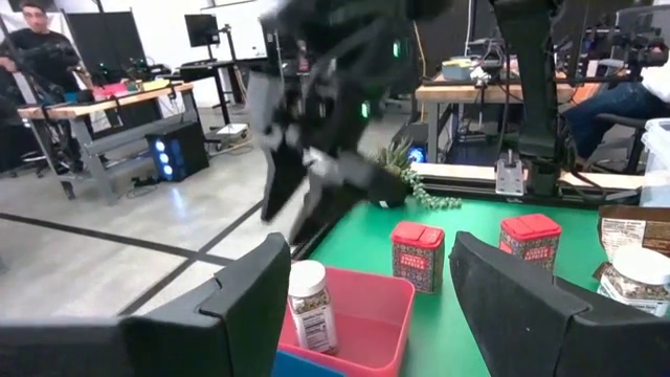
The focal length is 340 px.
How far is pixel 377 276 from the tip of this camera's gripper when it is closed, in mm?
328

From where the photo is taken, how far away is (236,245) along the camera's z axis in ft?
7.538

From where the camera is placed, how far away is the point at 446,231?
2.032 ft

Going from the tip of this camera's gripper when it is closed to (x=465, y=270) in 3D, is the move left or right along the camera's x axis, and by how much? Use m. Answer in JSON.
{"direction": "right", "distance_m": 0.025}

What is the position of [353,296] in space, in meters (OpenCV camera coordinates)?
(0.020, 0.139, 0.448)

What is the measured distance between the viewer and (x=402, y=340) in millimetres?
353

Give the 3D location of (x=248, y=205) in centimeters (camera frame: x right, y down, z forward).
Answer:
(-75.0, 12.2, 285.2)

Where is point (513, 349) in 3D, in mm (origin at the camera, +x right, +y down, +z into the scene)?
(38, 34, 73)

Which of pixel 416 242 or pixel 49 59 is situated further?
pixel 49 59

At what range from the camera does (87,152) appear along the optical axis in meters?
2.962

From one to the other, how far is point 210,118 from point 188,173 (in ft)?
5.705

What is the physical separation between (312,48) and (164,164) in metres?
3.683

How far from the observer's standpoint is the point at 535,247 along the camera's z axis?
451 millimetres

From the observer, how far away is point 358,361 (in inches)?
15.34

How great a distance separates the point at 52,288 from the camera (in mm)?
2069

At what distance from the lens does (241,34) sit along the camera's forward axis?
15.692 ft

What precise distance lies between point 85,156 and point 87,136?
17.8 centimetres

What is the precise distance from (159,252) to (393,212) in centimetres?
213.1

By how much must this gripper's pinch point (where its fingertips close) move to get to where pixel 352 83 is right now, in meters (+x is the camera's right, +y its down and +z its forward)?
(0.002, -0.107, 0.166)

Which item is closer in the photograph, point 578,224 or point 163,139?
point 578,224

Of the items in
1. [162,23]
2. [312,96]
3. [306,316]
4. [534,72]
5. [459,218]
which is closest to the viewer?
[312,96]

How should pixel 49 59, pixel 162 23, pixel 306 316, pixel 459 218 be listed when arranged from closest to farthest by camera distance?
pixel 306 316
pixel 459 218
pixel 49 59
pixel 162 23

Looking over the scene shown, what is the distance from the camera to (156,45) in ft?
14.124

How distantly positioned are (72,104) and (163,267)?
197.0 cm

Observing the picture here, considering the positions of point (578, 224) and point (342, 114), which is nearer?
point (342, 114)

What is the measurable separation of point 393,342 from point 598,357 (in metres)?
0.391

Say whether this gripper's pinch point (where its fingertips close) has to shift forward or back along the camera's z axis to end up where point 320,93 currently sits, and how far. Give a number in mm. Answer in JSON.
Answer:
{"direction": "forward", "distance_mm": 157}
